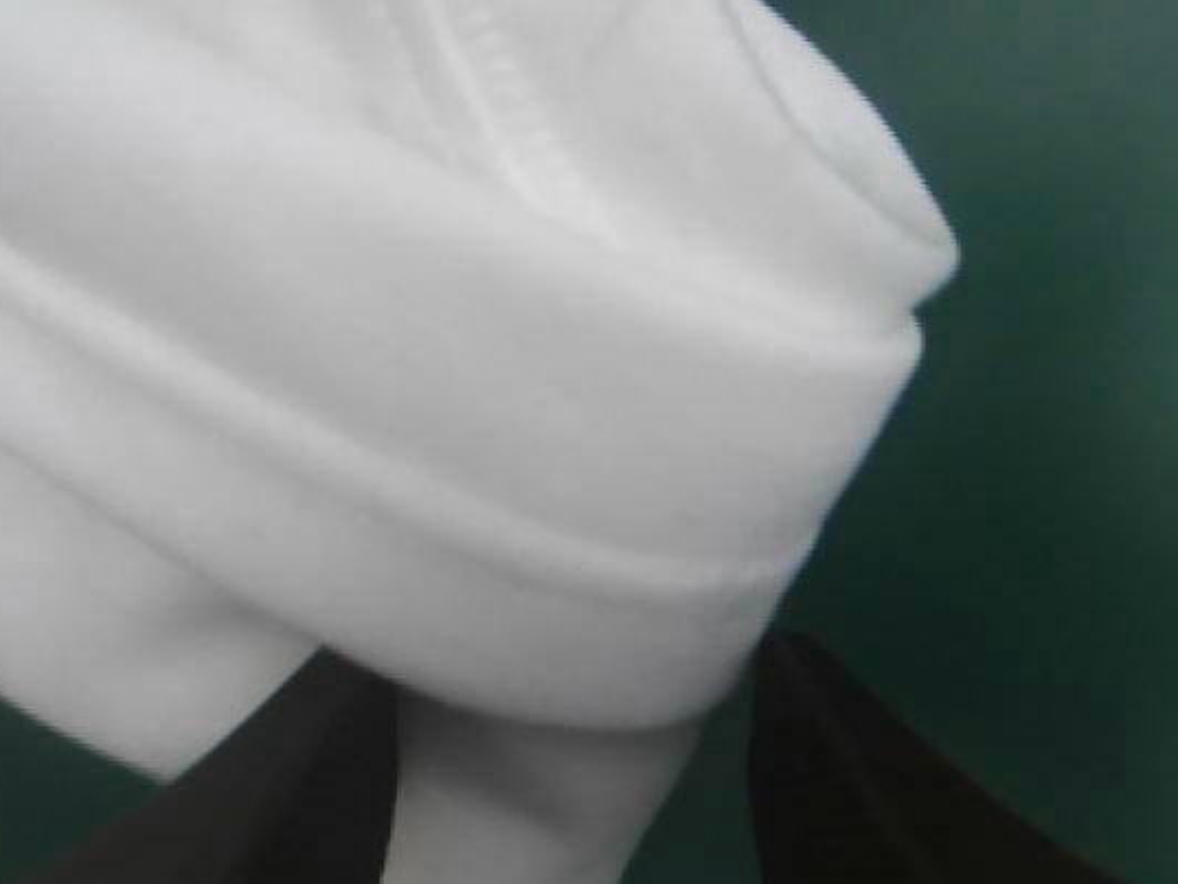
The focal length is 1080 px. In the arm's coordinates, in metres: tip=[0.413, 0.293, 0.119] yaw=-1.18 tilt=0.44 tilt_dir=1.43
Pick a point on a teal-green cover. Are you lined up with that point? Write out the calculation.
Teal-green cover: at (1038, 567)
Spot straight below the gripper: (574, 707)
Error right in the picture ≈ 0.047 m
Error up in the picture ≈ 0.016 m
Picture right, in the arm's axes = (cos(yaw), sin(yaw)) = (cos(-1.18), sin(-1.18)) = (0.381, -0.925)
Picture up, in the arm's axes = (-sin(yaw), cos(yaw)) = (0.925, 0.381)
Move = error right × picture right + error up × picture up = 0.047 × (0.381, -0.925) + 0.016 × (0.925, 0.381) = (0.033, -0.037) m
Goal = tip + move = (0.413, 0.293) + (0.033, -0.037) = (0.446, 0.256) m
Distance to move = √(0.033² + (-0.037)²) = 0.050 m
Lined up (within 0.02 m)? 0.050 ≥ 0.02, so no
